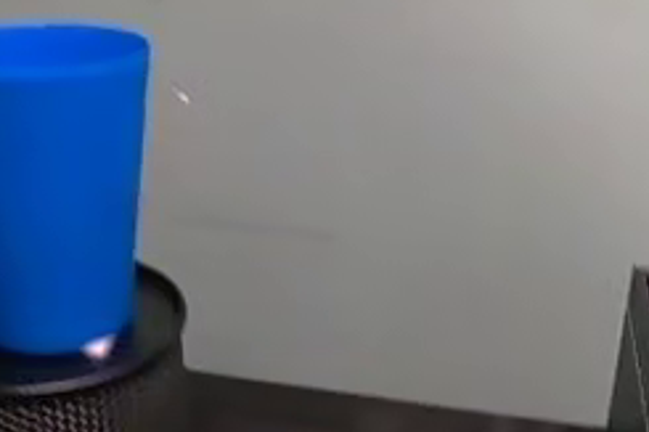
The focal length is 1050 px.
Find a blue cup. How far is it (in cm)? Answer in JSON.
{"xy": [30, 104], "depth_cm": 25.2}
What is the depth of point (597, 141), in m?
0.66
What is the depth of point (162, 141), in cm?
72.4
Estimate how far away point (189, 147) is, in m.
0.72
